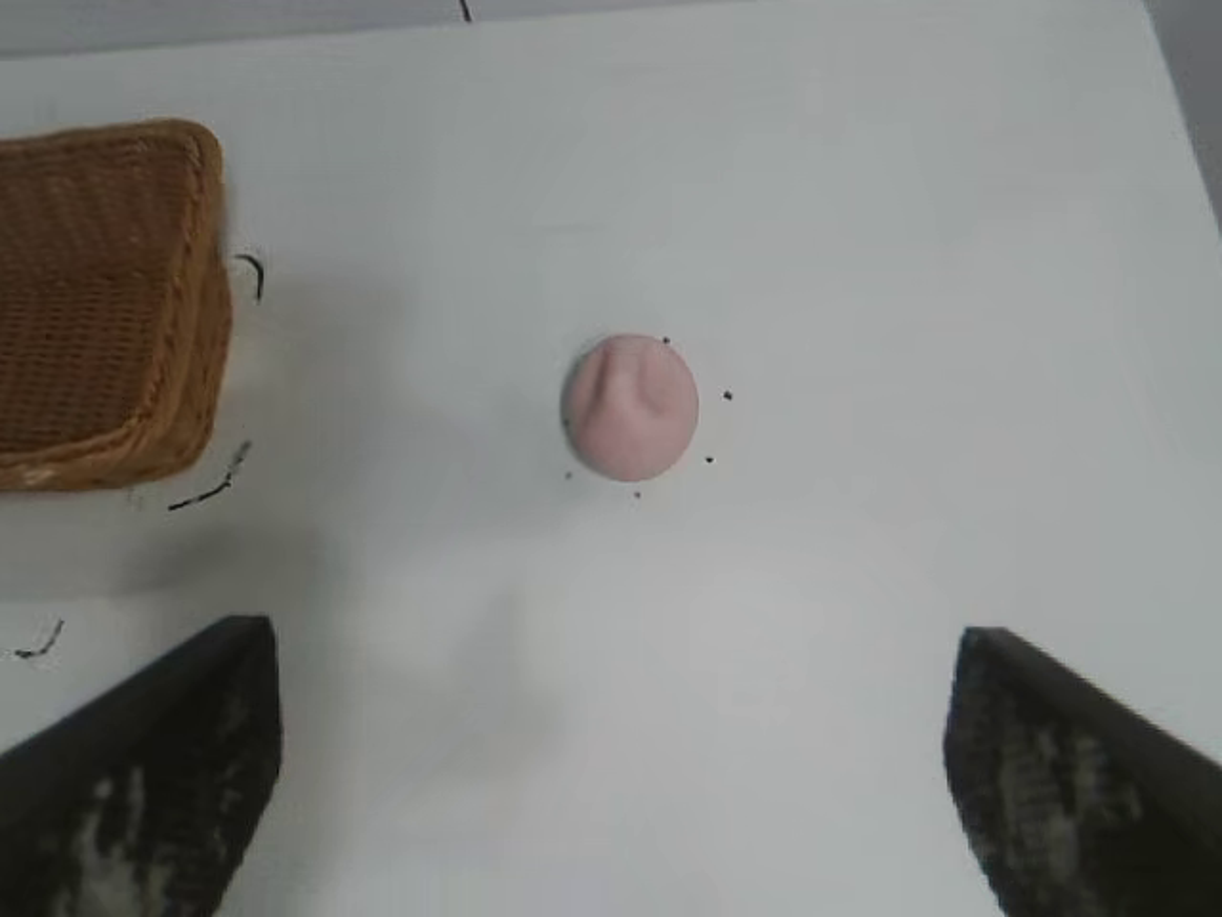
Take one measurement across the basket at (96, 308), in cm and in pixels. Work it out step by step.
Physical size ≈ 17.3 cm
Opposite edges: (116, 125), (116, 488)
Size in pixels = 488 - 125 = 363 px
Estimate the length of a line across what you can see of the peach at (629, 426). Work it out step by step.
Physical size ≈ 6.6 cm
Opposite edges: (629, 335), (629, 482)
Size in pixels = 482 - 335 = 147 px
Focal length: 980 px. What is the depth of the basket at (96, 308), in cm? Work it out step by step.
Distance = focal length · physical size / size in pixels = 980 · 17.3 / 363 = 46.7 cm
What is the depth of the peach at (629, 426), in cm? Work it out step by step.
Distance = focal length · physical size / size in pixels = 980 · 6.6 / 147 = 44.0 cm
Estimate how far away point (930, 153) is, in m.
0.517
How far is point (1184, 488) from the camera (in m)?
0.422
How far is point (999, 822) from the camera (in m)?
0.109
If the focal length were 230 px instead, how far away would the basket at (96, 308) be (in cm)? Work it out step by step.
Distance = focal length · physical size / size in pixels = 230 · 17.3 / 363 = 11.0 cm
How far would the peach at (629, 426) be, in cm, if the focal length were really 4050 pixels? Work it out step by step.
Distance = focal length · physical size / size in pixels = 4050 · 6.6 / 147 = 181.8 cm
